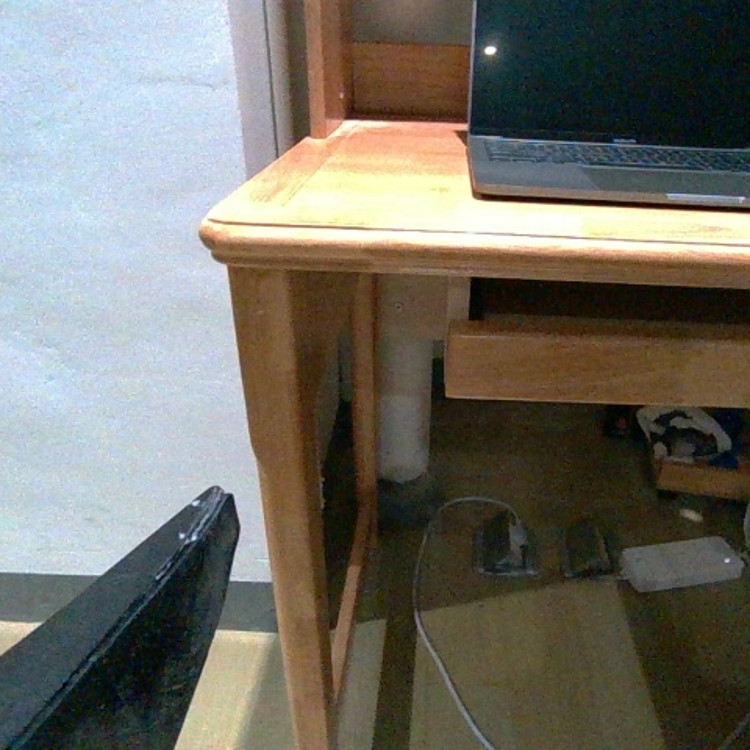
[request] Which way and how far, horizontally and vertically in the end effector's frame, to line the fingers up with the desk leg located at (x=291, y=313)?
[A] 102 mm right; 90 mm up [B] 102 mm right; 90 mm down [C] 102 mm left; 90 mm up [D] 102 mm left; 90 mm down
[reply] D
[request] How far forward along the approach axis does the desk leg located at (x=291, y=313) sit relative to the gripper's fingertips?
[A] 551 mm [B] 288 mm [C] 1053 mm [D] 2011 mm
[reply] B
